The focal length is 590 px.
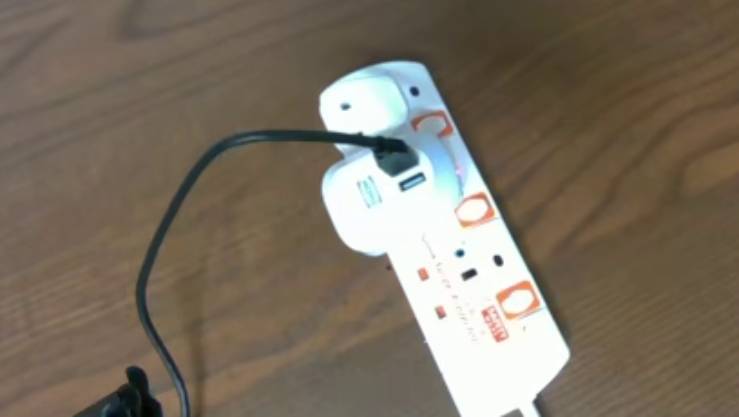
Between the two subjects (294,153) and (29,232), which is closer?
(294,153)

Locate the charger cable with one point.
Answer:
[143,285]

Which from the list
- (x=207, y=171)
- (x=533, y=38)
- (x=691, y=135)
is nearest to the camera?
(x=691, y=135)

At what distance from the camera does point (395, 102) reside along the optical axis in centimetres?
33.4

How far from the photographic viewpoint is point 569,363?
0.313 metres

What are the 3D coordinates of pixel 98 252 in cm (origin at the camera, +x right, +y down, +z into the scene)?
(-16.7, 2.8, 38.9)

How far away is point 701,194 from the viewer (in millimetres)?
317

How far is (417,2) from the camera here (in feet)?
1.245

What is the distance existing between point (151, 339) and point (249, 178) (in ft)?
0.368

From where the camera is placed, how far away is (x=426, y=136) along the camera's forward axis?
0.302 meters

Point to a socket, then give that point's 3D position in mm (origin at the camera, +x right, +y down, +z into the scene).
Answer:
[477,314], at (57, 55, 304)

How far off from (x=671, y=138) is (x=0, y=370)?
1.408 feet

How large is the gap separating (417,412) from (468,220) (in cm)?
11.0

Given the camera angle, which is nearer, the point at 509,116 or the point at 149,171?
the point at 509,116

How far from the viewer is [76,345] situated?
0.379 meters

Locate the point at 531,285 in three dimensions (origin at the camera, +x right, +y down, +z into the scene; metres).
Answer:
(0.087, 0.041, 0.305)

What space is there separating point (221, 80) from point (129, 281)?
0.139 meters

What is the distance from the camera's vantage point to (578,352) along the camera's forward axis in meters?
0.313

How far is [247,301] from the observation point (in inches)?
14.21

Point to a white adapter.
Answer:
(372, 180)
